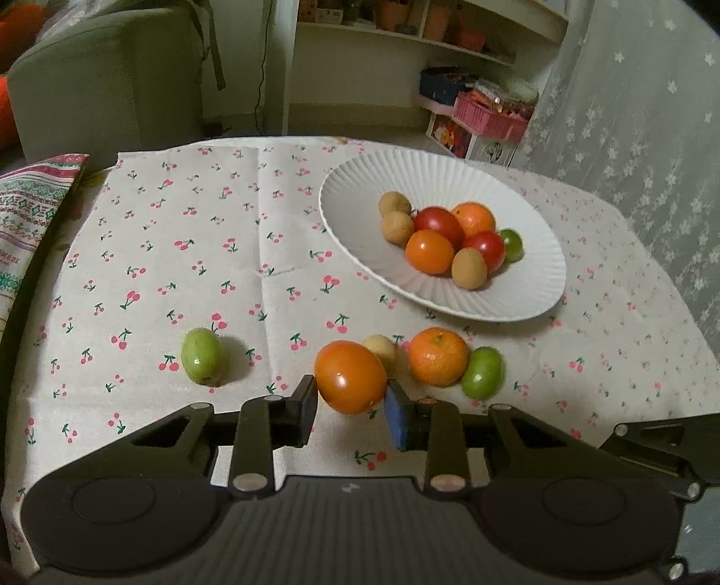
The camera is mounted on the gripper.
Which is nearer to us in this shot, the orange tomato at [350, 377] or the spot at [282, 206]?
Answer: The orange tomato at [350, 377].
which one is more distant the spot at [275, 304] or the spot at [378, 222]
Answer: The spot at [378, 222].
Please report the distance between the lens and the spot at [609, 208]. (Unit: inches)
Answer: Approximately 17.5in.
